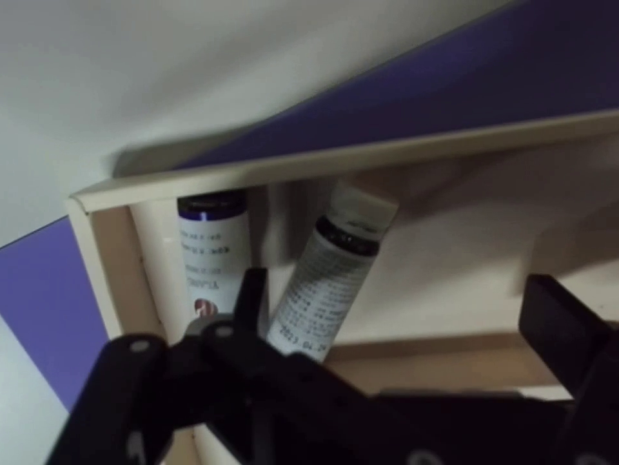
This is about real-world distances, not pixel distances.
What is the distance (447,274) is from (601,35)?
0.090 m

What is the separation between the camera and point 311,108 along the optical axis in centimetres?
16.3

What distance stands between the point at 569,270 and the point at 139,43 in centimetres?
17.1

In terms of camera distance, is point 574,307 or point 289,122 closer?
point 574,307

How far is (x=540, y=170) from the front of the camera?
16.0 cm

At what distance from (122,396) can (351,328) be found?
0.368 ft

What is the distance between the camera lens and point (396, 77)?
156mm

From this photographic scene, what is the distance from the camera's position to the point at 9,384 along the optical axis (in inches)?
8.83

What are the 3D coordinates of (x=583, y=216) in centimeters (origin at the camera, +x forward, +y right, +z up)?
(16.4, 9.5, 0.5)

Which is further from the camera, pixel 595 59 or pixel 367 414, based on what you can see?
pixel 595 59

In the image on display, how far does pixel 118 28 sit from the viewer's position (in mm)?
161

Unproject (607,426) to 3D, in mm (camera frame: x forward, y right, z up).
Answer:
(77, 49, -32)

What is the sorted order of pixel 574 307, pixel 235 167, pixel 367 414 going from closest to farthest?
pixel 367 414 → pixel 574 307 → pixel 235 167

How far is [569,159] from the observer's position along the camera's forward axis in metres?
0.157

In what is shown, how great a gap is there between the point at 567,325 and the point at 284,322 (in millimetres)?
88

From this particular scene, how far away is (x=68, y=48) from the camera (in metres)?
0.165

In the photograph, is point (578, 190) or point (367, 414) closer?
point (367, 414)

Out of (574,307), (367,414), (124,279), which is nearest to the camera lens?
(367,414)

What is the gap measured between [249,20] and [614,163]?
0.129 m

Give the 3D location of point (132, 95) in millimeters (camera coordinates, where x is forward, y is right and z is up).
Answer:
(169, -63, 49)

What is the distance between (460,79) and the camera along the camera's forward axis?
154 mm

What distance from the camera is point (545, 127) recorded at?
0.134 metres

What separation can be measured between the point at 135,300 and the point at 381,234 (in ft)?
0.318
